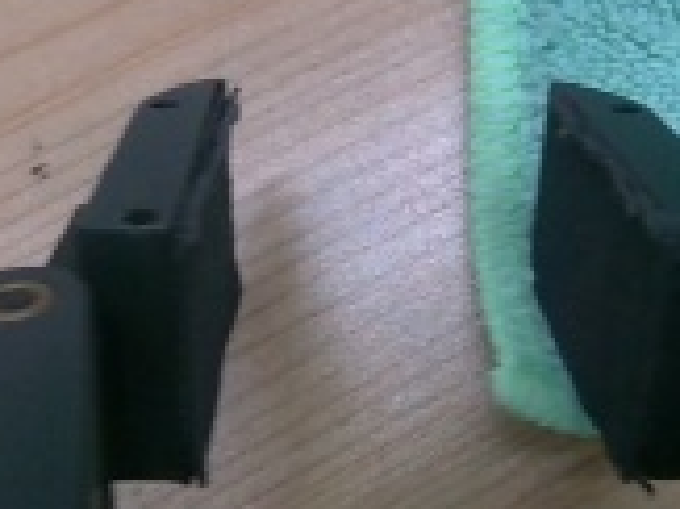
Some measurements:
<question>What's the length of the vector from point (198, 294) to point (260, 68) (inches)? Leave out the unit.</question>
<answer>2.1</answer>
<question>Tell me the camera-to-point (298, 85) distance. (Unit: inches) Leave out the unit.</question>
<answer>4.8</answer>
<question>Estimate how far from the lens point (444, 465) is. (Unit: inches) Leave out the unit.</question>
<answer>4.3</answer>
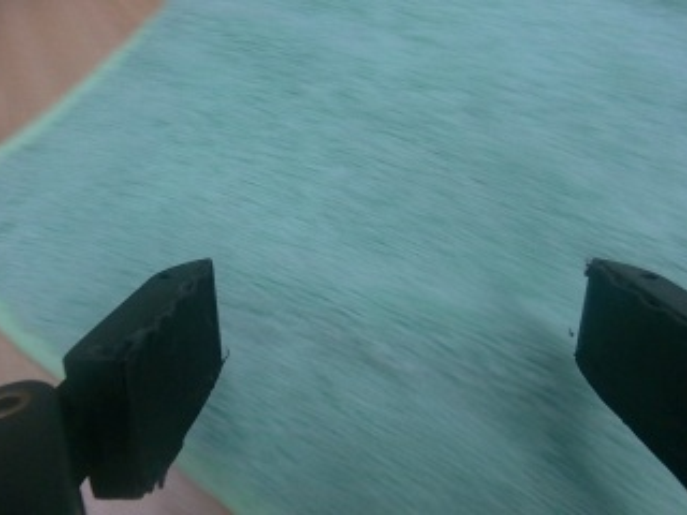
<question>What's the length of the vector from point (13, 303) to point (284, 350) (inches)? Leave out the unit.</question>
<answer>3.5</answer>
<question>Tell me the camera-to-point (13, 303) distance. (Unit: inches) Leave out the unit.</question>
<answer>5.8</answer>
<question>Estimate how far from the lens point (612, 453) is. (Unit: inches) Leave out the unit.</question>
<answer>4.2</answer>
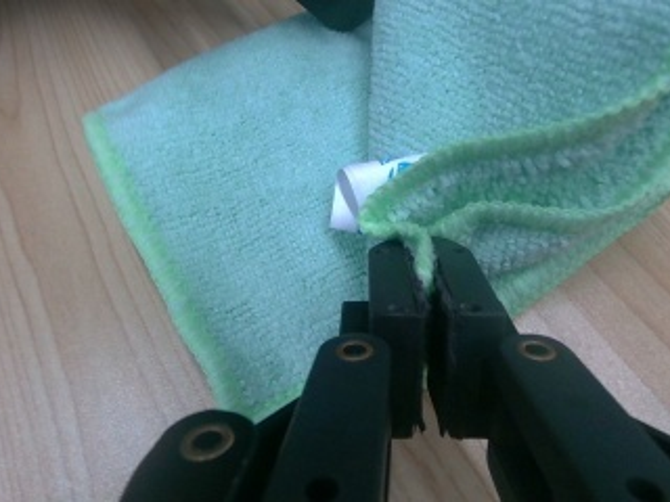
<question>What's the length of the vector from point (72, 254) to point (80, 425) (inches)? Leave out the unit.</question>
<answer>2.0</answer>
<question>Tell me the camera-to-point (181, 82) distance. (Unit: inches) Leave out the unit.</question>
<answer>6.2</answer>
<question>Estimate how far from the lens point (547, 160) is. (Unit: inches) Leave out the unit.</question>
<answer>3.6</answer>
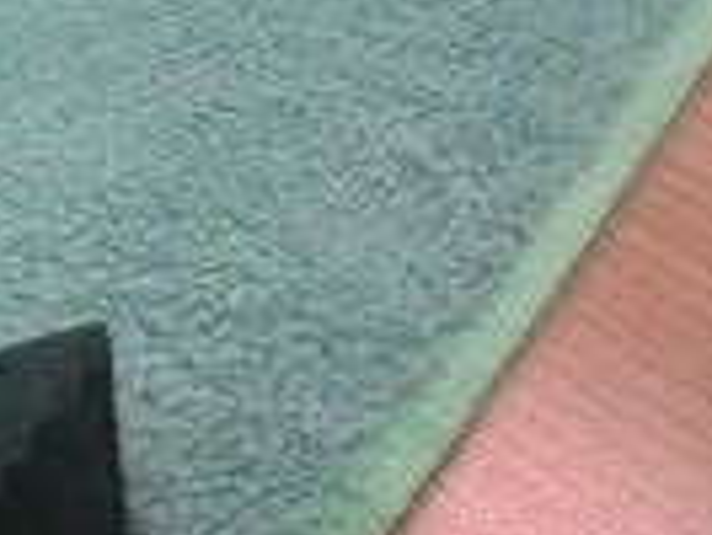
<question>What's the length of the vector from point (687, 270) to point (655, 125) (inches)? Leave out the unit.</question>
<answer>0.6</answer>
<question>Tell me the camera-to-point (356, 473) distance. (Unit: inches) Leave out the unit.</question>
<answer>3.7</answer>
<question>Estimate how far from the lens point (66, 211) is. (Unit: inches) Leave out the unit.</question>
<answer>4.4</answer>
